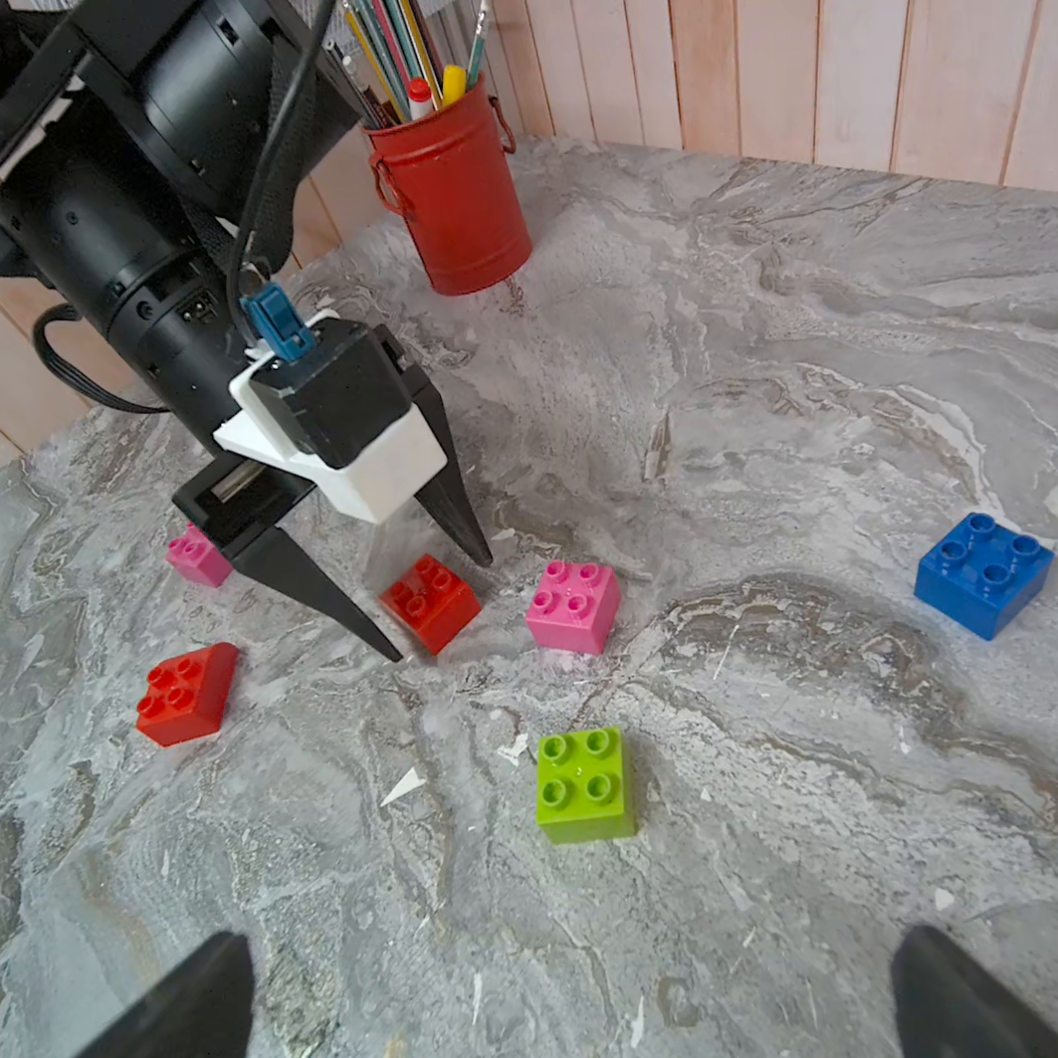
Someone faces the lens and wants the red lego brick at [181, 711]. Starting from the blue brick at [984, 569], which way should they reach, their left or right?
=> right
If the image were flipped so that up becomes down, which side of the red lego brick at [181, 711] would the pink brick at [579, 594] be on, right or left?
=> right
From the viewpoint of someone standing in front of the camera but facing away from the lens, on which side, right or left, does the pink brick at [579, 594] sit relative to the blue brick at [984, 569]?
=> left
